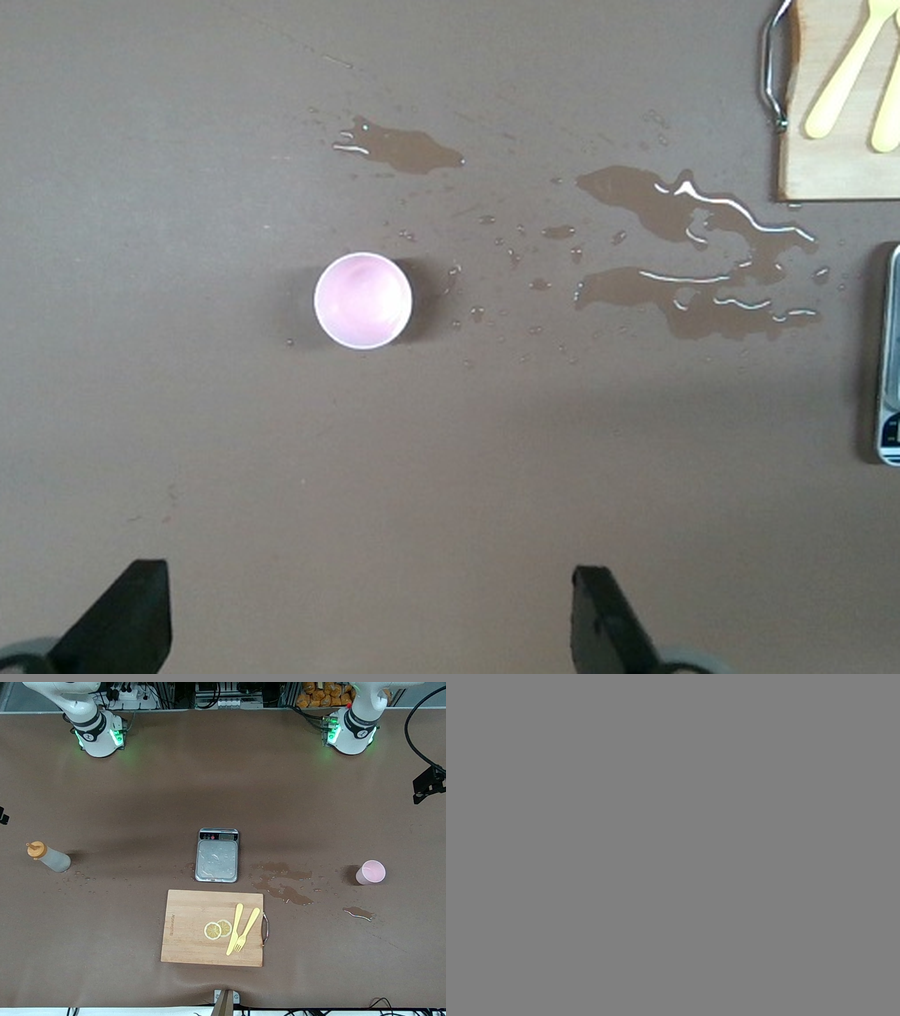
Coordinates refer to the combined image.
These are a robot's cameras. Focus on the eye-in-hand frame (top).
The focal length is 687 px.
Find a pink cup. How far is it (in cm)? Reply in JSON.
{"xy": [362, 300], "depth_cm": 58.3}
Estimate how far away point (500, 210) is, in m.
0.61
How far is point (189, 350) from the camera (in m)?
0.63
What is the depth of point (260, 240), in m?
0.62
